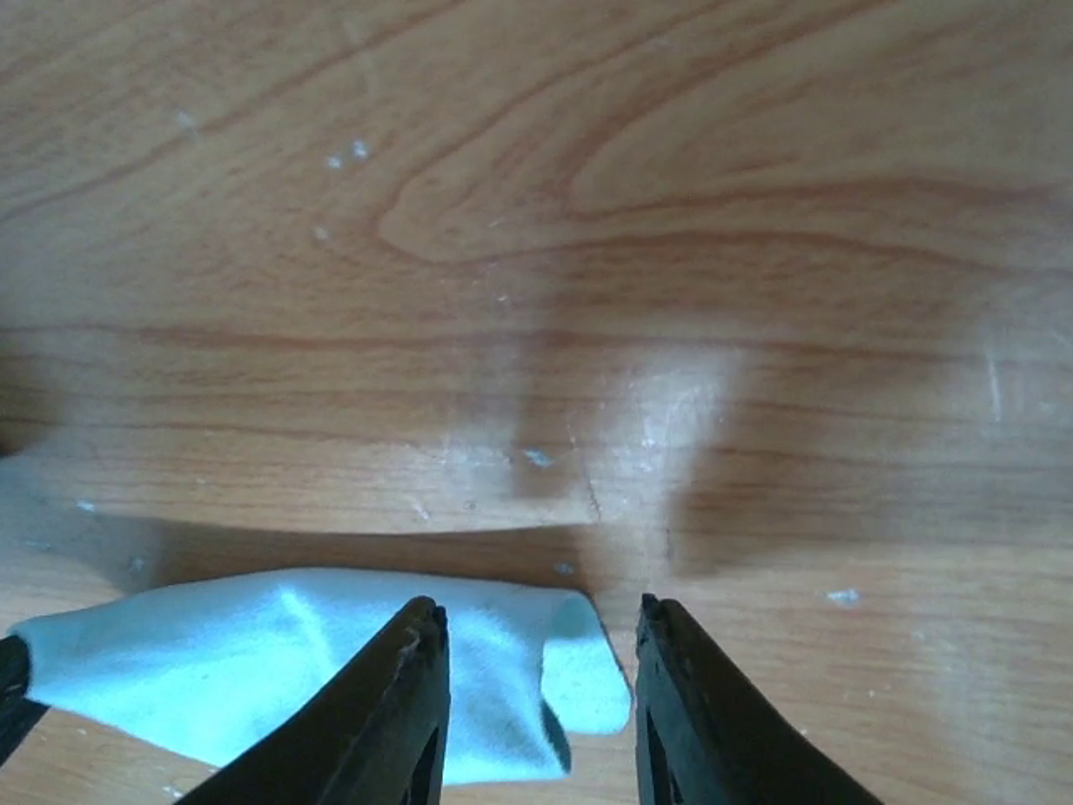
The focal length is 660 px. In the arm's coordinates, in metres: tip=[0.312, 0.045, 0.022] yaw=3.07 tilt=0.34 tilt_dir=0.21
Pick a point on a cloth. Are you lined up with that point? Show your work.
Cloth: at (195, 669)
Spot straight below the gripper: (573, 555)
Gap right in the picture ≈ -0.070 m
Gap up in the picture ≈ -0.032 m
Picture right, in the arm's axes = (cos(yaw), sin(yaw)) = (cos(3.07), sin(3.07)) = (-0.997, 0.072)
Picture up, in the arm's axes = (-sin(yaw), cos(yaw)) = (-0.072, -0.997)
Move = gap right × picture right + gap up × picture up = -0.070 × (-0.997, 0.072) + (-0.032) × (-0.072, -0.997) = (0.072, 0.027) m
New position = tip + move = (0.312, 0.045) + (0.072, 0.027) = (0.384, 0.072) m
Distance to move = √(0.072² + 0.027²) = 0.077 m
Lined up (within 0.02 m)? 0.077 ≥ 0.02, so no
